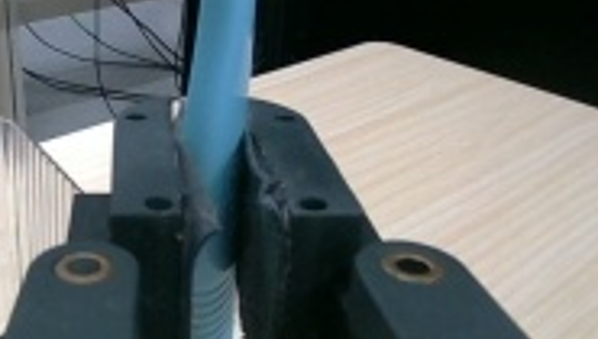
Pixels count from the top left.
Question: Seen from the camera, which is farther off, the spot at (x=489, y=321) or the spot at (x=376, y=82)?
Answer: the spot at (x=376, y=82)

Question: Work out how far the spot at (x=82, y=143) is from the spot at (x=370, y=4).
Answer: 105 cm

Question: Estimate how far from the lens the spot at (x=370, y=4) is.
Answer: 146 cm

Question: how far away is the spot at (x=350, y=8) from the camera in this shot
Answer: 150 cm

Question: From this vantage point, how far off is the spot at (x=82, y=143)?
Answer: 50 cm

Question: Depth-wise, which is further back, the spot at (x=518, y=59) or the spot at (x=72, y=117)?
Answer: the spot at (x=72, y=117)

